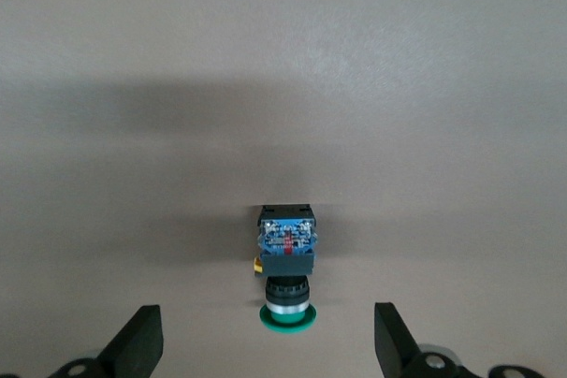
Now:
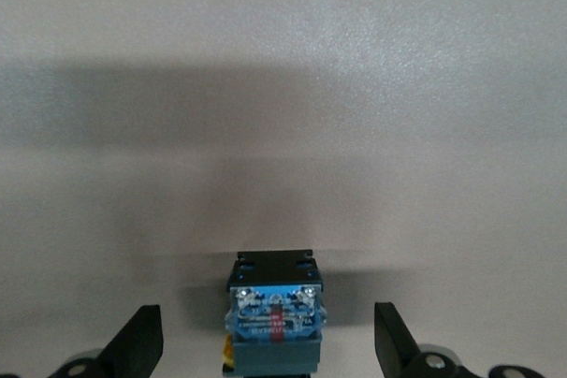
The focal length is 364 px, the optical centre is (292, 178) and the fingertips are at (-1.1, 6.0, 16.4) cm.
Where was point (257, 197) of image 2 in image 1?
[274, 169]
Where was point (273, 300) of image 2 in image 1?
[286, 227]
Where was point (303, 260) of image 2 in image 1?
[304, 209]
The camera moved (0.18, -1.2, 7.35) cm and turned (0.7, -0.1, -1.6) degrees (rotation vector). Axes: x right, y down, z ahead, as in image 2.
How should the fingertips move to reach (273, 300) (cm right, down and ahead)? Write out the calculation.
Match in image 1: (286, 227)
Lens distortion: small
Corrected for the turn = (286, 227) rotated by (-0.7, 0.1, 1.6) degrees = (285, 231)
Parallax in y = 231 − 300 = -69 px
Pixels from centre = 231 − 178 = 53 px
Depth = (focal length × move down − pixels from centre × move ahead) / parallax = (364 × (-1.2) − 53 × 7.35) / (-69) = (-436.8 − 389.55) / (-69) = -826.35 / (-69) = 12.0 cm
Right of the camera = (x − centre x) × depth / focal length = (273 − 292) × 12.0 / 364 = -0.6 cm
Down from the camera = (y − centre y) × depth / focal length = (300 − 178) × 12.0 / 364 = 4.0 cm
Offset = (right, down, depth) − fingertips = (-0.6, 4.0, 12.0) − (-1.1, 6.0, 16.4) = (0.5, -2.0, -4.4) cm
Between the fingers? no
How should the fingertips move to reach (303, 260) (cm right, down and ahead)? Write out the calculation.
Match in image 1: (304, 209)
Lens distortion: small
Corrected for the turn = (304, 209) rotated by (-0.7, 0.1, 1.6) degrees = (304, 214)
Parallax in y = 214 − 260 = -46 px
Pixels from centre = 214 − 178 = 36 px
Depth = (focal length × move down − pixels from centre × move ahead) / parallax = (364 × (-1.2) − 36 × 7.35) / (-46) = (-436.8 − 264.6) / (-46) = -701.4 / (-46) = 15.2 cm
Right of the camera = (x − centre x) × depth / focal length = (303 − 292) × 15.2 / 364 = 0.5 cm
Down from the camera = (y − centre y) × depth / focal length = (260 − 178) × 15.2 / 364 = 3.4 cm
Offset = (right, down, depth) − fingertips = (0.5, 3.4, 15.2) − (-1.1, 6.0, 16.4) = (1.6, -2.6, -1.2) cm
Between the fingers? no
